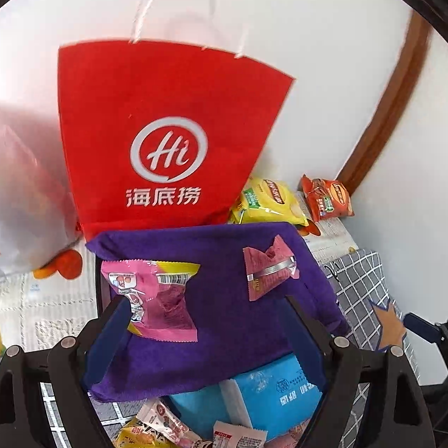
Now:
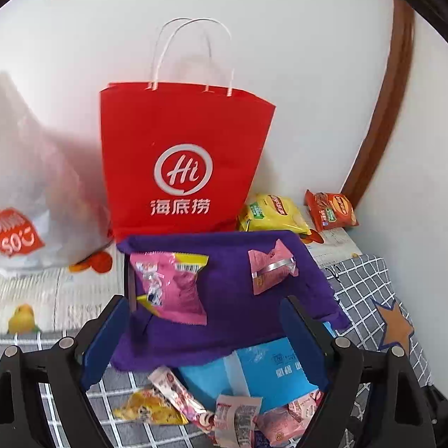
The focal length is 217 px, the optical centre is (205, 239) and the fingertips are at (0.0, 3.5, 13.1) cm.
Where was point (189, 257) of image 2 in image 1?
[175, 266]
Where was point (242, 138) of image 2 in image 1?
[249, 112]
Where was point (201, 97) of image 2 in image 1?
[198, 58]
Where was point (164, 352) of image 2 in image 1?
[150, 378]
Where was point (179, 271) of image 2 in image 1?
[164, 285]
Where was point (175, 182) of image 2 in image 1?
[158, 166]
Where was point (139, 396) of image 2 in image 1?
[129, 433]
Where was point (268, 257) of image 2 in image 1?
[266, 257]
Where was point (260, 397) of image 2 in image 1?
[264, 430]
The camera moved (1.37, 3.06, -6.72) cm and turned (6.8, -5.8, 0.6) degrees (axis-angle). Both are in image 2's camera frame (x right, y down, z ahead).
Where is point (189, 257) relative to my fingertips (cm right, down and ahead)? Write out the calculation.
In image 1: (175, 266)
Lens distortion: small
Corrected for the turn = (175, 266) rotated by (-6.8, 5.8, -0.6) degrees = (197, 293)
Disparity in y = 293 - 257 = 36 px
Pixels from centre = 293 - 239 = 54 px
Depth = (focal length × move down - pixels from centre × move ahead) / disparity = (217 × 3.06 - 54 × (-6.72)) / 36 = (664.02 - (-362.88)) / 36 = 1026.9 / 36 = 28.5 cm
Right of the camera = (x - centre x) × depth / focal length = (189 - 205) × 28.5 / 217 = -2.1 cm
Down from the camera = (y - centre y) × depth / focal length = (257 - 239) × 28.5 / 217 = 2.4 cm
Offset = (right, down, depth) - fingertips = (-2.1, 2.4, 28.5) - (0.0, 3.5, 13.1) = (-2.1, -1.1, 15.4) cm
Is that point where the fingertips would close? no
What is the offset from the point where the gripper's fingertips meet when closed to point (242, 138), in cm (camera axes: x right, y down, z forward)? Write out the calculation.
In image 1: (249, 112)
Lens distortion: significant, but it mostly cancels in the depth
Corrected for the turn = (249, 112) rotated by (-6.8, 5.8, -0.6) degrees = (268, 141)
Disparity in x = 268 - 242 = 26 px
Pixels from centre = 268 - 205 = 63 px
Depth = (focal length × move right - pixels from centre × move ahead) / disparity = (217 × 1.37 - 63 × (-6.72)) / 26 = (297.29 - (-423.36)) / 26 = 720.65 / 26 = 27.7 cm
Right of the camera ≈ 5.2 cm
Down from the camera ≈ -14.2 cm
Offset = (right, down, depth) - fingertips = (5.2, -14.2, 27.7) - (0.0, 3.5, 13.1) = (5.2, -17.7, 14.6) cm
Is that point where the fingertips would close? no
